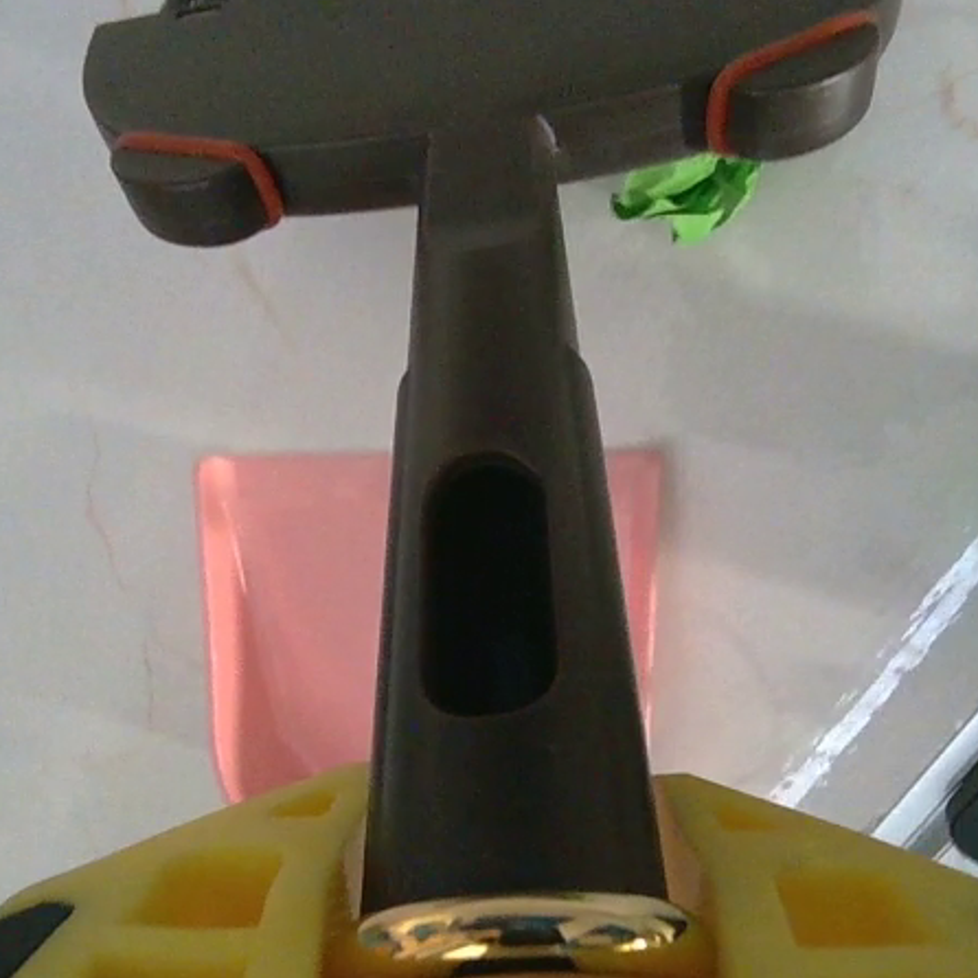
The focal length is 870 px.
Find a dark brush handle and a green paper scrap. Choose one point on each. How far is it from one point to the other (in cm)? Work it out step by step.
Dark brush handle: pixel (492, 575), depth ≈ 8.8 cm
Green paper scrap: pixel (689, 196), depth ≈ 20.0 cm
Offset in the image plane ≈ 9.0 cm
Depth offset = 20.0 - 8.8 = 11.2 cm
Straight-line distance = sqrt(offset in the image plane^2 + depth offset^2) = sqrt(9.0^2 + 11.2^2) = 14.4 cm
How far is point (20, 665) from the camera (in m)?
0.32
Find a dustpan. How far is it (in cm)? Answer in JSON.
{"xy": [294, 619], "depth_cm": 27.9}
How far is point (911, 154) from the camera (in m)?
0.19
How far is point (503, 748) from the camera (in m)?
0.07
